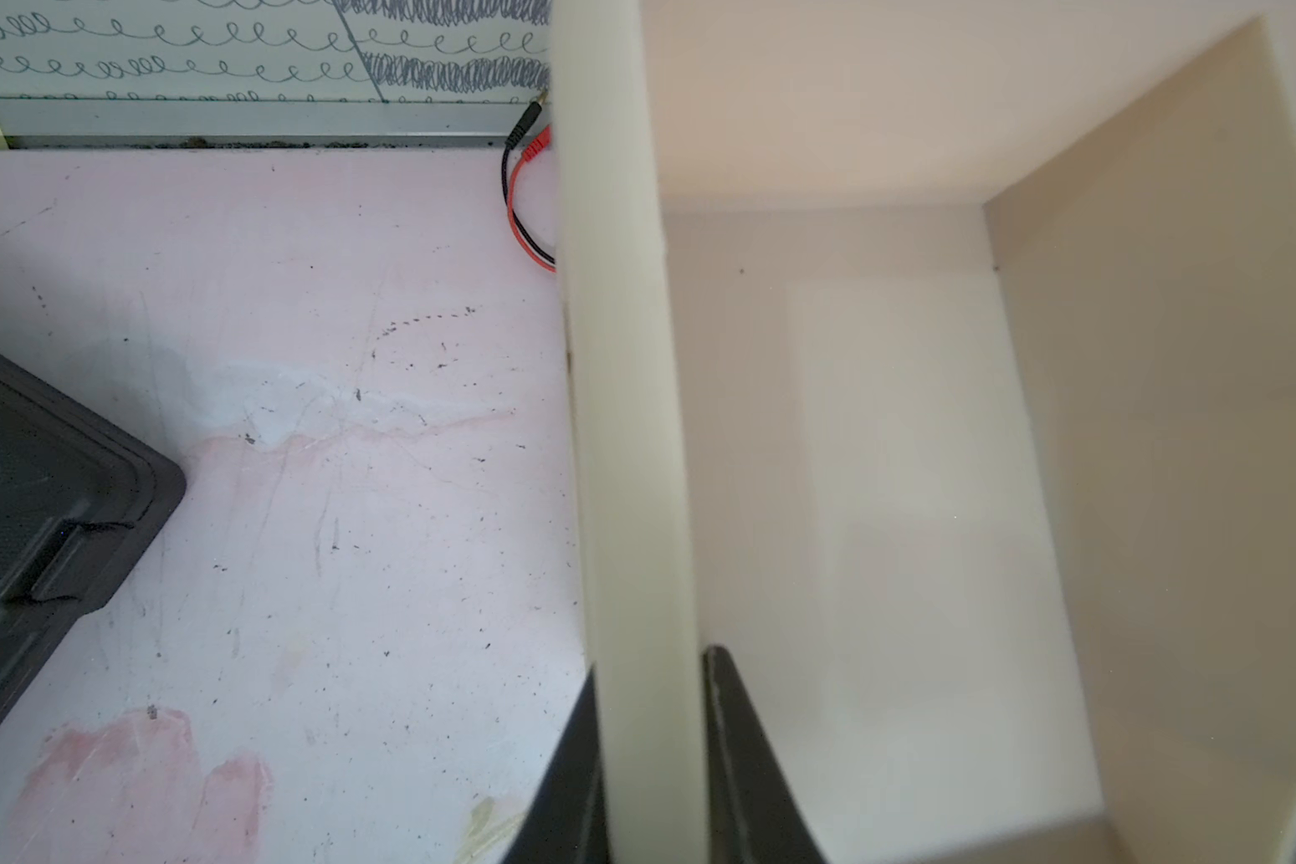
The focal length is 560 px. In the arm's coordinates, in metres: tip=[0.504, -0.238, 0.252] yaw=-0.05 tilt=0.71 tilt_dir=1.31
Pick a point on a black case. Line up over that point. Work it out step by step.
Black case: at (23, 503)
Spot straight below the gripper: (663, 686)
Offset right in the picture ≈ -0.230 m
Offset up in the picture ≈ 0.031 m
Picture right, in the arm's axes = (cos(yaw), sin(yaw)) = (cos(-0.05), sin(-0.05)) = (0.999, -0.050)
Picture up, in the arm's axes = (-sin(yaw), cos(yaw)) = (0.050, 0.999)
Move = offset right * picture right + offset up * picture up = -0.230 * (0.999, -0.050) + 0.031 * (0.050, 0.999) = (-0.228, 0.042) m
Goal = tip + move = (0.504, -0.238) + (-0.228, 0.042) = (0.276, -0.196) m
Distance to move = sqrt((-0.228)^2 + 0.042^2) = 0.232 m
Lined up before moving (within 0.02 m)? 0.232 >= 0.02, so no
